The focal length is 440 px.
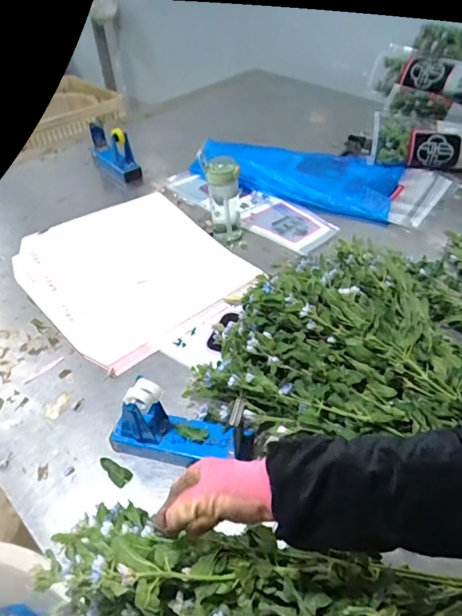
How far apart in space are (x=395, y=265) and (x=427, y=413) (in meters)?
0.27

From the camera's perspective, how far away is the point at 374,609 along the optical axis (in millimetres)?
435

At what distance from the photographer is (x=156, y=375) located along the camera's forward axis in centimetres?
74.2

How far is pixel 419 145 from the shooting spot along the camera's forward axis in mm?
857

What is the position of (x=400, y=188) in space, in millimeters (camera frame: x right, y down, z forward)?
(349, -247, 900)

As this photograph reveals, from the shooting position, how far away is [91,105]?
2.27 m

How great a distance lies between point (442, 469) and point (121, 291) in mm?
681

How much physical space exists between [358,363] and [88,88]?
231.5 cm

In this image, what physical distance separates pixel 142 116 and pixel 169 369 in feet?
3.52

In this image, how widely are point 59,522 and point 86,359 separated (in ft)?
0.87

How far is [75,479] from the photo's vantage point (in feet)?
1.98

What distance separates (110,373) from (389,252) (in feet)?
1.75

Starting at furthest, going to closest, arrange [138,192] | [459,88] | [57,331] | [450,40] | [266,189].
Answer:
[138,192] → [266,189] → [57,331] → [459,88] → [450,40]

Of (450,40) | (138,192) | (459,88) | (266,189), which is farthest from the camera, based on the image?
(138,192)

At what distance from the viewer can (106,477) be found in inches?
23.70

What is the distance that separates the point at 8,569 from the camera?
0.69 m

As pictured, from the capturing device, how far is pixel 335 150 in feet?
3.68

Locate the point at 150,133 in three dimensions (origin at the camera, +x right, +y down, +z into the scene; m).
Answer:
(-0.270, -0.586, 1.466)

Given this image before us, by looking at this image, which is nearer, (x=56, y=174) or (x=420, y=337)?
(x=420, y=337)

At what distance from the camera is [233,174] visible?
0.89m

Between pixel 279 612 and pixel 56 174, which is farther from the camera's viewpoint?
pixel 56 174

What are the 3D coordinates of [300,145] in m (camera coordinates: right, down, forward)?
(0.192, -0.448, 1.208)

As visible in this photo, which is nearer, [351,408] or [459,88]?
[351,408]
